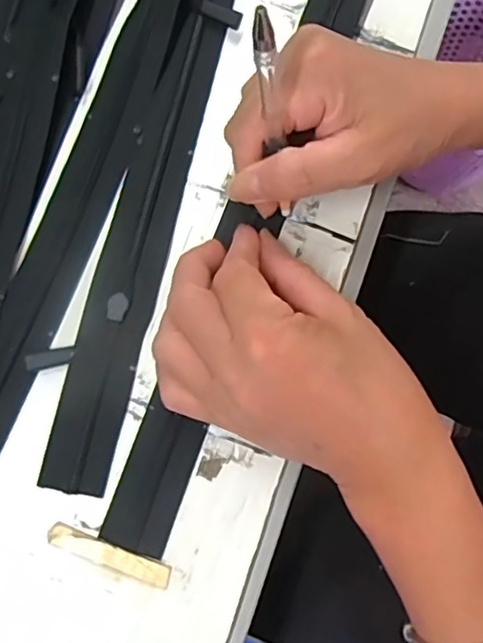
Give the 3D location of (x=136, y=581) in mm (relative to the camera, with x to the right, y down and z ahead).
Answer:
(-48, 119, 284)

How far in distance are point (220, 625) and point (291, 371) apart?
132 mm

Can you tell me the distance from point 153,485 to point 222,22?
0.799 feet

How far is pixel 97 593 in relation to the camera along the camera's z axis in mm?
284

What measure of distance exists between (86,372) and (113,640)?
12.1 centimetres

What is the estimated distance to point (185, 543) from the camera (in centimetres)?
28.8

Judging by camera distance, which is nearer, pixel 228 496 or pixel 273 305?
pixel 273 305

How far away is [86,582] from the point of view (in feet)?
0.934

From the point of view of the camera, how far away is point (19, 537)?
28.7 cm

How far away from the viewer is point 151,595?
0.928 ft

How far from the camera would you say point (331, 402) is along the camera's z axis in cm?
23.6

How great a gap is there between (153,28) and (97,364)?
0.595 ft

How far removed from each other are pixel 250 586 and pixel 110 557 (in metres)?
0.067

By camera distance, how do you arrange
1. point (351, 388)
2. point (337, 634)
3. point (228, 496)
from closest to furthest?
point (351, 388), point (228, 496), point (337, 634)

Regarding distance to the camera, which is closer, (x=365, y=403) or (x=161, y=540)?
(x=365, y=403)

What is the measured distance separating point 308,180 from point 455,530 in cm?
16.0

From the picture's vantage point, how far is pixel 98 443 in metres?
0.295

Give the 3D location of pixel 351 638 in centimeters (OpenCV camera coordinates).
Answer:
(7.6, 21.8, 42.4)

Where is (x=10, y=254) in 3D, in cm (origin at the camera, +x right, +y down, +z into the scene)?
(-11.6, -3.4, 30.5)

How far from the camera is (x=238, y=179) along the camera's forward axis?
0.890 feet

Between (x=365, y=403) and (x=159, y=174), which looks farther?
(x=159, y=174)

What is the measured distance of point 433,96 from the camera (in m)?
0.259

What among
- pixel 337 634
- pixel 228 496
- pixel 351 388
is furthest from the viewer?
pixel 337 634
